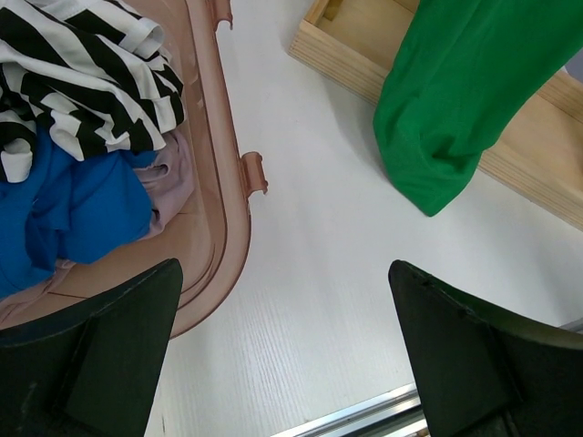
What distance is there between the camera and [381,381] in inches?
15.92

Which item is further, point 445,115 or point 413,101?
point 445,115

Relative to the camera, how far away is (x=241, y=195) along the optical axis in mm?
306

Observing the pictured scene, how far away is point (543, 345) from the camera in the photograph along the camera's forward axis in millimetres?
61

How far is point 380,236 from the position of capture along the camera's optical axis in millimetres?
459

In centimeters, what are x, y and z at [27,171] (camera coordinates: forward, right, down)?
(25.8, -19.5, -3.7)

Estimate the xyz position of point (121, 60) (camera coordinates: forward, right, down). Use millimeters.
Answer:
(281, -137, -129)

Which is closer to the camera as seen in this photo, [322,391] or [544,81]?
[322,391]

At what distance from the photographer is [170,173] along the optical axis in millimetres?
367

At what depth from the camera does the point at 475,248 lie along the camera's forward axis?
50.0 cm

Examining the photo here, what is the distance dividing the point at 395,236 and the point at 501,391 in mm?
405

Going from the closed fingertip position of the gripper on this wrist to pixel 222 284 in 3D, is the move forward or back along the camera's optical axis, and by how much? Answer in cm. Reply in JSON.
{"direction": "forward", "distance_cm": 13.3}

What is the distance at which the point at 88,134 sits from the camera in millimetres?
256

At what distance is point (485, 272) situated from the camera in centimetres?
49.3

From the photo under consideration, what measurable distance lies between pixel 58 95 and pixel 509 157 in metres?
0.545

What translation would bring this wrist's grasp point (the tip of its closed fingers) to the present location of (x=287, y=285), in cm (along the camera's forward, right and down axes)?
(25.5, -0.4, 5.3)

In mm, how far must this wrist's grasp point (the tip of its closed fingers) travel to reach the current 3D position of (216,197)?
196

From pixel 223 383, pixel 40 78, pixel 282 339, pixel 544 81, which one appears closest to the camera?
pixel 40 78

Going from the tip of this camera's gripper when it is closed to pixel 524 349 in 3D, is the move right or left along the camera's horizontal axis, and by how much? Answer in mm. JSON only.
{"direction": "right", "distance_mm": 45}

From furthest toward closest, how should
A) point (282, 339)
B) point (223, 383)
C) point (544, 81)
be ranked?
point (544, 81), point (282, 339), point (223, 383)

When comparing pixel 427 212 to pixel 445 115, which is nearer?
pixel 445 115

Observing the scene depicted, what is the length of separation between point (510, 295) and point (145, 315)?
52.7 centimetres

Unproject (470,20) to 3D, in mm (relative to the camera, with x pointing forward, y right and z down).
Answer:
(344, 174, -197)

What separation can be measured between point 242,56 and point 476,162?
0.349 m

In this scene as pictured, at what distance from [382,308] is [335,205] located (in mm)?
139

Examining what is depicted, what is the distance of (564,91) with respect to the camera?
0.622 metres
